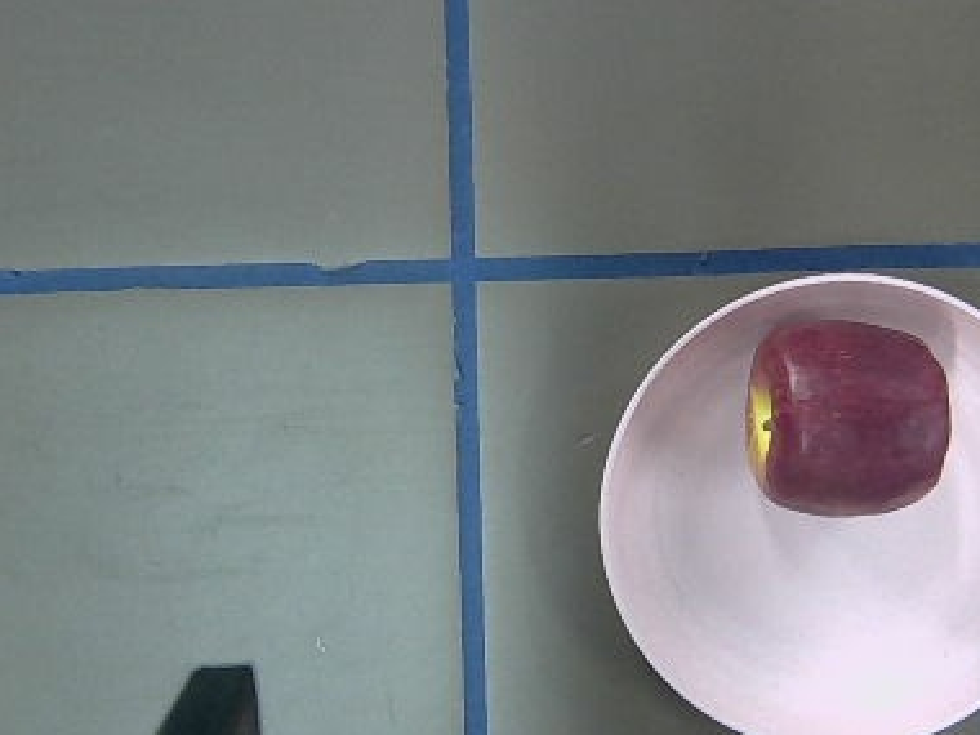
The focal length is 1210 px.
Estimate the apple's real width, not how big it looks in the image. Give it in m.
0.075 m

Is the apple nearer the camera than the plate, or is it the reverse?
the apple

